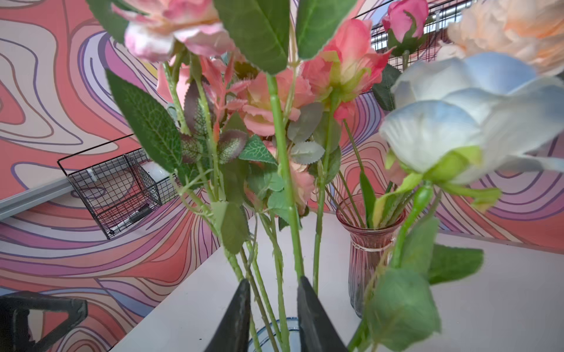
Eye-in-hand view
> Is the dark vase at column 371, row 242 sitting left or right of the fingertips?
right
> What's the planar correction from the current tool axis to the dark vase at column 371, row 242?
right 154 millimetres and down 130 millimetres
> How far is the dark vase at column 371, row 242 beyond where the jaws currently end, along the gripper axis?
158 millimetres
